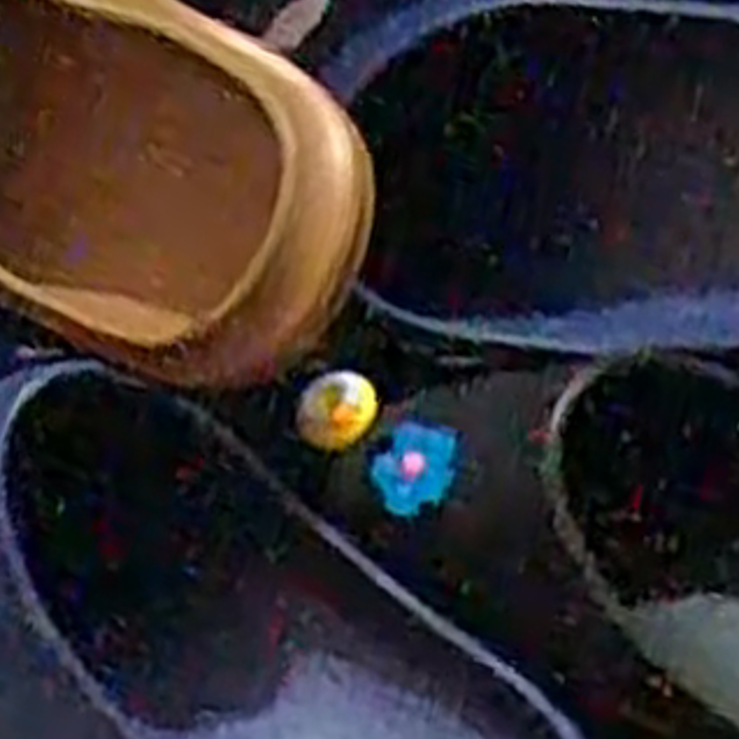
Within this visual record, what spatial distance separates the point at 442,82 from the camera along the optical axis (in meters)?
0.499

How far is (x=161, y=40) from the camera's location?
0.451m

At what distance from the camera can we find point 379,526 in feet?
1.543

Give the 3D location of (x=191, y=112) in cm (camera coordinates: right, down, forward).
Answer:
(-4.7, -6.8, 45.8)

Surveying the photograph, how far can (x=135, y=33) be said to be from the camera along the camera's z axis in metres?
0.457

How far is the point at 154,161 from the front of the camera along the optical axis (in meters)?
0.471

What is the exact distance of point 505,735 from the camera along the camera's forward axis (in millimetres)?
457

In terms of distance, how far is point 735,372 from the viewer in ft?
1.585

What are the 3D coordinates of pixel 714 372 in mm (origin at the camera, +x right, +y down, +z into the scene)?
(93, 0, 484)

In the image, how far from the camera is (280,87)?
17.24 inches

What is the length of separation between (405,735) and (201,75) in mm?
180

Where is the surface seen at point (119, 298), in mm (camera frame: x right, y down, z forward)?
(-70, -20, 487)

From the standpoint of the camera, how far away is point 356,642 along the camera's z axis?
0.471 meters
